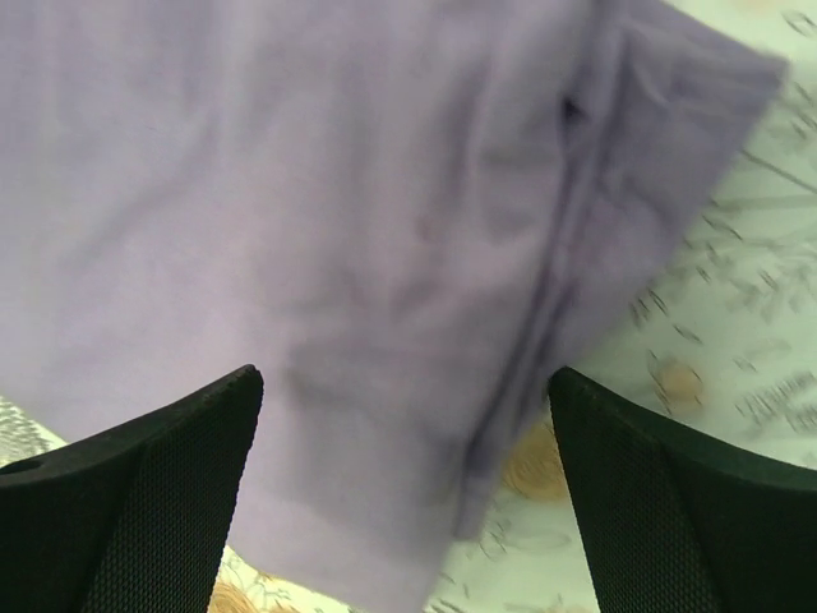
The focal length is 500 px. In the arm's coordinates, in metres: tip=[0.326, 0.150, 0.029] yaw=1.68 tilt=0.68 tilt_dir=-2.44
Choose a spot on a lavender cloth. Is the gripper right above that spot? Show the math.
Lavender cloth: pixel (392, 203)
Spot straight below the gripper: (415, 366)
Error right in the image ≈ -0.008 m
Error up in the image ≈ 0.049 m
Image right, in the arm's axes = (cos(yaw), sin(yaw)) = (cos(1.68), sin(1.68)) = (-0.109, 0.994)
Image up, in the arm's axes = (-sin(yaw), cos(yaw)) = (-0.994, -0.109)
Move = error right × image right + error up × image up = -0.008 × (-0.109, 0.994) + 0.049 × (-0.994, -0.109) = (-0.048, -0.013) m
Goal = tip + move = (0.326, 0.150) + (-0.048, -0.013) = (0.278, 0.137) m
Distance to move = √((-0.048)² + (-0.013)²) = 0.050 m
Lined up (within 0.02 m)? 0.050 ≥ 0.02, so no
